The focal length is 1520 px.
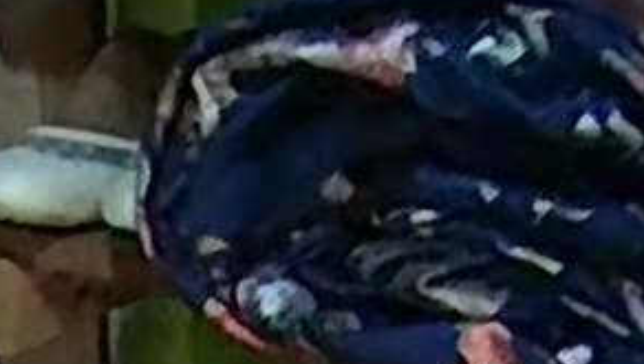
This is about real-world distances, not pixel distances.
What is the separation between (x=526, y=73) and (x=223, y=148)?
0.143 m

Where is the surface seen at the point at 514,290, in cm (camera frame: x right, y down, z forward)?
(8.4, 4.7, 66.7)

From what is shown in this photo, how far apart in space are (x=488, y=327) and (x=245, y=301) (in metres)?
0.112

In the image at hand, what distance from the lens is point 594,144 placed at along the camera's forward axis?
63.8cm

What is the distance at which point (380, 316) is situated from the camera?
2.212ft

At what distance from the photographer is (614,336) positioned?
657 millimetres

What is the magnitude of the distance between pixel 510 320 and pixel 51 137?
0.933 ft

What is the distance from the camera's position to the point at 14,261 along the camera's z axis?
0.822m

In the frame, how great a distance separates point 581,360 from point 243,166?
172mm

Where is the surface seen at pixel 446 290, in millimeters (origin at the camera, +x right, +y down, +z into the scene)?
(53, 47, 656)

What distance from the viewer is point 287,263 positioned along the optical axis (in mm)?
688

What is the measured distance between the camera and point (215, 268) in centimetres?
69.7

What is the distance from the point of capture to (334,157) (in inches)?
26.22

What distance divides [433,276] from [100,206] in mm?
200

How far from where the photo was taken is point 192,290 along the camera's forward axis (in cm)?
70.6

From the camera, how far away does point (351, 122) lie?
677 millimetres

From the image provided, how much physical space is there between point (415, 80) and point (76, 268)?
0.821 feet

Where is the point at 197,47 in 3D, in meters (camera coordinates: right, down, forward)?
(-0.057, -0.061, 0.688)
